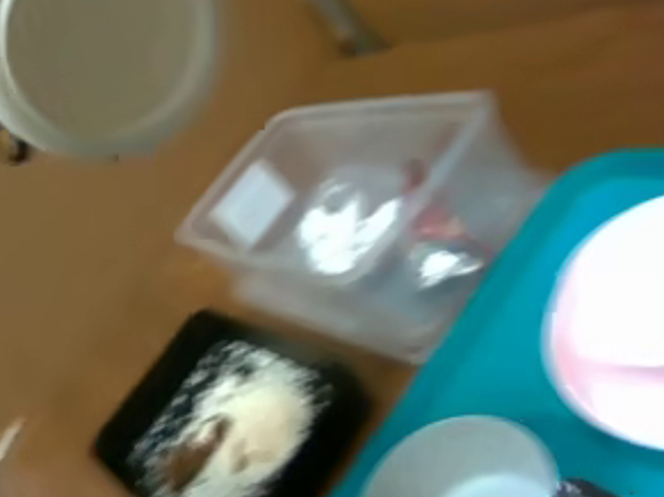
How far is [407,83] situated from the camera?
0.920m

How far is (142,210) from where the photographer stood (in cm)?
99.7

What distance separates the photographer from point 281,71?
111.5cm

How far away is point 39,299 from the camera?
3.029ft

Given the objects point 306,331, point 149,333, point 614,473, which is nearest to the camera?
point 614,473

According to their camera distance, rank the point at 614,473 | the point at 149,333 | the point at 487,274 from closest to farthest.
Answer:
the point at 614,473, the point at 487,274, the point at 149,333

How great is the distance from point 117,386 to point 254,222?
0.836ft

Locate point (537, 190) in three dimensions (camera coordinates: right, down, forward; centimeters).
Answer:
(15.6, -4.6, 61.9)

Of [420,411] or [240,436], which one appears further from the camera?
[240,436]

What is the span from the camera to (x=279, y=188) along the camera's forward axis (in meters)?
0.821

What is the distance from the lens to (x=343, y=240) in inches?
25.86

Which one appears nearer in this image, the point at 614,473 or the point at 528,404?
the point at 614,473

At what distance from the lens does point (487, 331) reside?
0.557 meters

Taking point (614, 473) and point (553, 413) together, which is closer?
point (614, 473)

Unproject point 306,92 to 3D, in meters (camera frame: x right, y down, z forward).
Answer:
(-0.040, -0.230, 1.104)

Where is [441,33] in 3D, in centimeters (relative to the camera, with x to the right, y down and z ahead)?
(12.9, -26.5, 95.0)

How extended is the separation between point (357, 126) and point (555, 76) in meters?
0.185

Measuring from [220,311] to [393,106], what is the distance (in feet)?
0.990

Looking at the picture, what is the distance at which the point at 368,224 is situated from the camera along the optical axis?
2.164 feet

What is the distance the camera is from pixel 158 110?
0.160 meters

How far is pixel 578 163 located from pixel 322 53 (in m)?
0.608

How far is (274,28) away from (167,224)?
1.097ft

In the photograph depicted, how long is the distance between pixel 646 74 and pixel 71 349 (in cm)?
72.6
